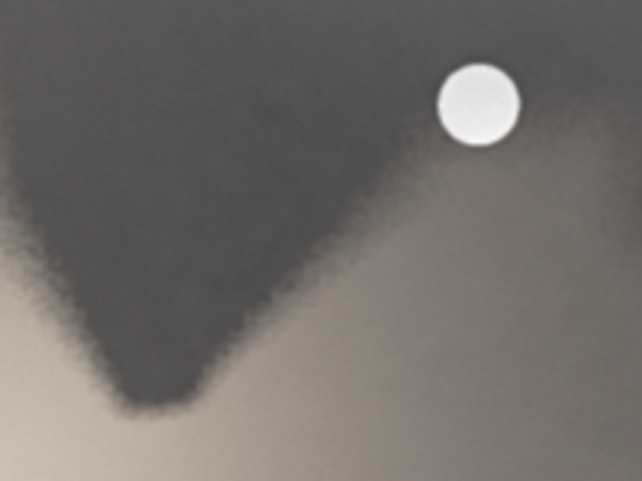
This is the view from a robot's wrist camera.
Given 2 inches, is the point at 407,252 nearer the camera than that?
(1) Yes
(2) No
=> (2) No
Where along the depth axis is the point at 49,58, counting from the camera?
(1) 1.1 inches
(2) 8.5 inches
(3) 2.1 inches
(4) 4.2 inches
=> (4) 4.2 inches
If I'm looking through this camera, how far away is the point at 315,440?
(1) 8.7 inches
(2) 4.6 inches
=> (2) 4.6 inches
Estimate the camera's range to the point at 365,132.
(1) 4.2 inches
(2) 9.0 inches
=> (1) 4.2 inches
Need depth of the point at 407,150 from the camera.
(1) 6.1 inches
(2) 4.2 inches
=> (2) 4.2 inches
The point at 431,422 is how far from the camera?
(1) 2.3 inches
(2) 4.6 inches
(3) 1.1 inches
=> (2) 4.6 inches
At what distance from the camera does the point at 297,473 appear?
(1) 4.7 inches
(2) 2.3 inches
(3) 1.1 inches
=> (1) 4.7 inches
